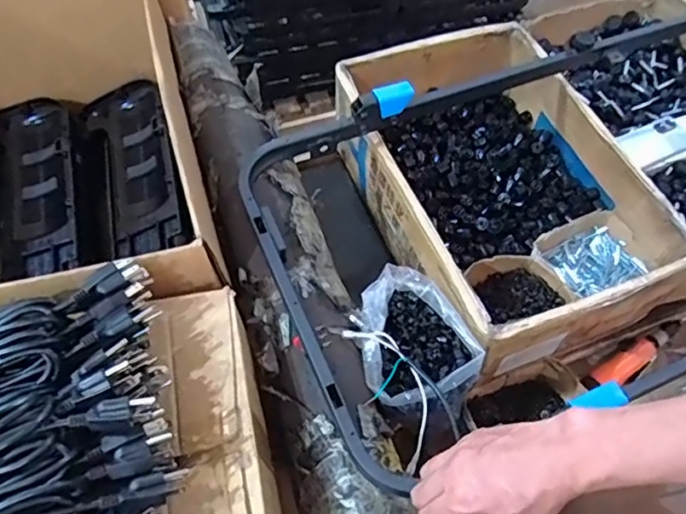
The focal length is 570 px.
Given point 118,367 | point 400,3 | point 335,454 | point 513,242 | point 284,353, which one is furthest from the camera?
point 400,3

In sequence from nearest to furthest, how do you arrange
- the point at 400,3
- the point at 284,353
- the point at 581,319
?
the point at 284,353 → the point at 581,319 → the point at 400,3

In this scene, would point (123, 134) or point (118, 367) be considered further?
point (123, 134)

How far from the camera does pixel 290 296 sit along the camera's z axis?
0.650 m

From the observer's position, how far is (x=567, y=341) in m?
0.799

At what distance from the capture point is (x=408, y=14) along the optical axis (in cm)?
183.5

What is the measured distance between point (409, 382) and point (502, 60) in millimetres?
651

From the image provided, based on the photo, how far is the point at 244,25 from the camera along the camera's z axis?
1.718 metres

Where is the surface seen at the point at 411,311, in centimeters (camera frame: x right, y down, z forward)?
(9.0, 7.1, 73.8)

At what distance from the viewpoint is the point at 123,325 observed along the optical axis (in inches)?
21.65

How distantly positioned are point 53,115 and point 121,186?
18.3 centimetres

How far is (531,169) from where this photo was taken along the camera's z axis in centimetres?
97.7

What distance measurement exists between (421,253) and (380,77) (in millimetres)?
345

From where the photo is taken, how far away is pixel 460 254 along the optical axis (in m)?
0.889

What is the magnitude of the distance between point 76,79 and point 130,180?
0.267 m

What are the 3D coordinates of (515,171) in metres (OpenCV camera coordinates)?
(0.301, -0.149, 0.982)

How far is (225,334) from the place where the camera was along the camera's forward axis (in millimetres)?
607

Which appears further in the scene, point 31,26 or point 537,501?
point 31,26

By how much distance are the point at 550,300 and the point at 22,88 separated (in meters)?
0.964

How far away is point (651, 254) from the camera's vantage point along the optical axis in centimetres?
85.0

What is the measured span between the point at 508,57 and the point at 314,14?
1.376 meters

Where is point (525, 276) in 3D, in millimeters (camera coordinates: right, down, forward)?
(282, 31, 860)

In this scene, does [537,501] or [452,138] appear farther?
[452,138]
